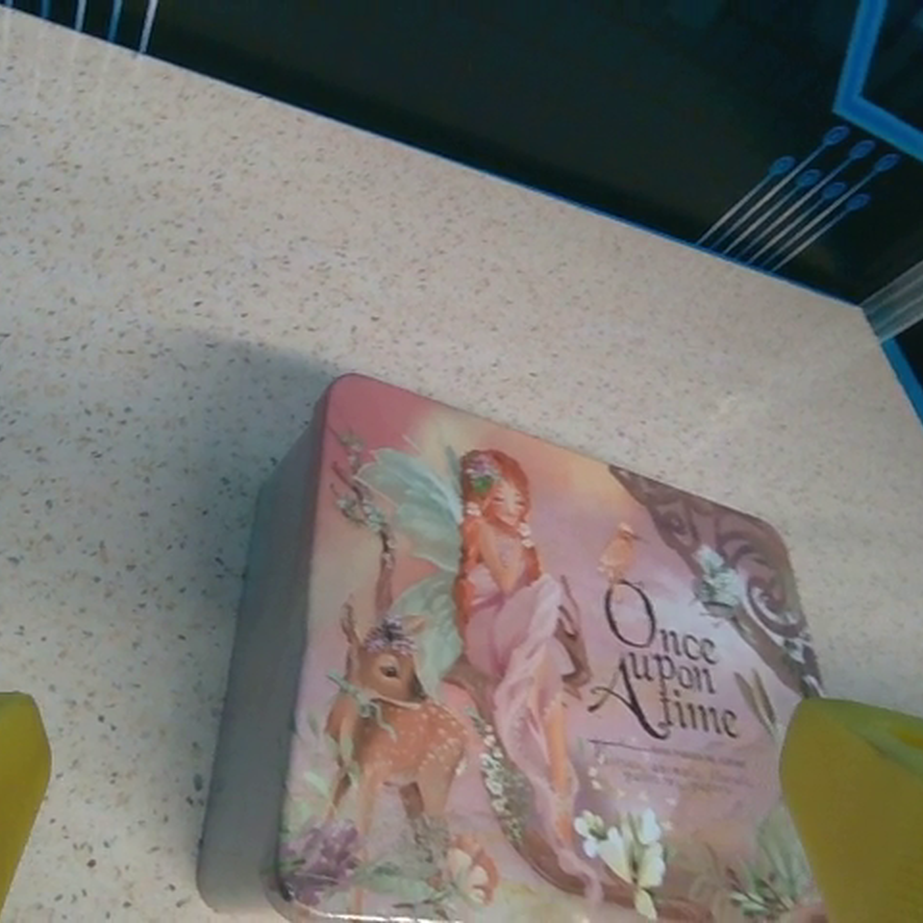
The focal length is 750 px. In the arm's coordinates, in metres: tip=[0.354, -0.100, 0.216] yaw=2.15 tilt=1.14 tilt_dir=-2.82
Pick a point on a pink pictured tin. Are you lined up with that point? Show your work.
Pink pictured tin: pixel (523, 664)
Spot straight below the gripper: (108, 871)
Gap right in the image ≈ 0.109 m
Gap up in the image ≈ 0.064 m
Image right, in the arm's axes = (cos(yaw), sin(yaw)) = (cos(2.15), sin(2.15)) = (-0.547, 0.837)
Image up, in the arm's axes = (-sin(yaw), cos(yaw)) = (-0.837, -0.547)
Move = gap right · image right + gap up · image up = 0.109 · (-0.547, 0.837) + 0.064 · (-0.837, -0.547) = (-0.113, 0.056) m
New position = tip + move = (0.354, -0.100) + (-0.113, 0.056) = (0.241, -0.044) m
Distance to move = √((-0.113)² + 0.056²) = 0.126 m
Lined up (within 0.02 m)? 0.126 ≥ 0.02, so no
